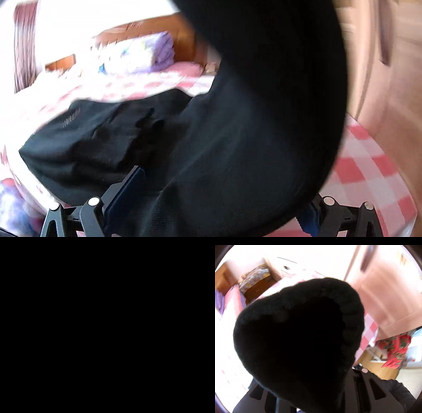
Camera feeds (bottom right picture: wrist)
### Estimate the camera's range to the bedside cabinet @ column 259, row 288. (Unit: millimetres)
Approximately 1008 millimetres.

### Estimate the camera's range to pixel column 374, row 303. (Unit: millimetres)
Approximately 312 millimetres.

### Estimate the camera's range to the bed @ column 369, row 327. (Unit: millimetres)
Approximately 346 millimetres.

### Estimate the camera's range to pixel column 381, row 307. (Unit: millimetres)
Approximately 288 millimetres.

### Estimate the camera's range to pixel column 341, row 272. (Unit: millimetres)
Approximately 326 millimetres.

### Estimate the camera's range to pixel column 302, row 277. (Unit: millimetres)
Approximately 394 millimetres.

